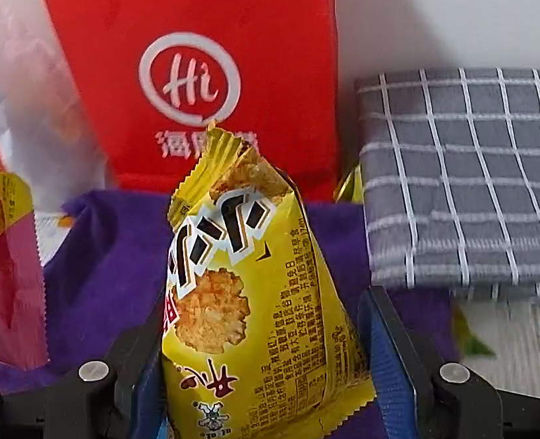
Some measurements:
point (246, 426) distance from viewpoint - 0.084 metres.
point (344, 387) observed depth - 0.096 metres.
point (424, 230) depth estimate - 0.297 metres.
